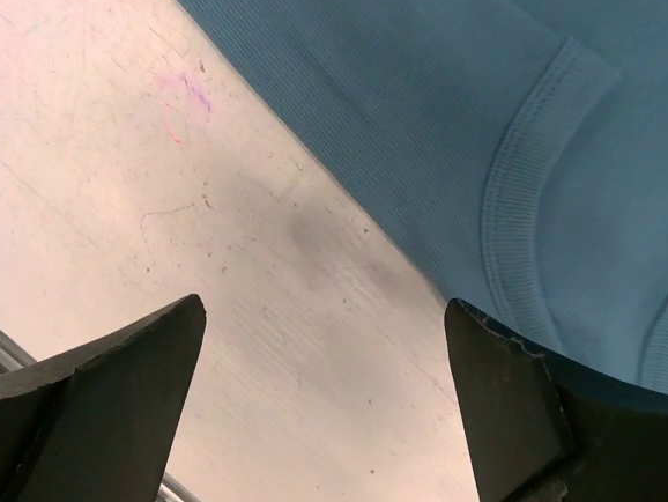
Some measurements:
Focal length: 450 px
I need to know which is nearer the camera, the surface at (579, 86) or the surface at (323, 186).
the surface at (579, 86)
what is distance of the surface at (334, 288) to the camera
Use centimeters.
20.8 centimeters
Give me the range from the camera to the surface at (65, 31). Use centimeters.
20.1 centimeters
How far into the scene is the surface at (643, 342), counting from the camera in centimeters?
18.3 centimeters
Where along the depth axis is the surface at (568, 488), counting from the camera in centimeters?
6.9 centimeters
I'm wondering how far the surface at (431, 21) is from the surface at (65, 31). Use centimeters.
15.8 centimeters
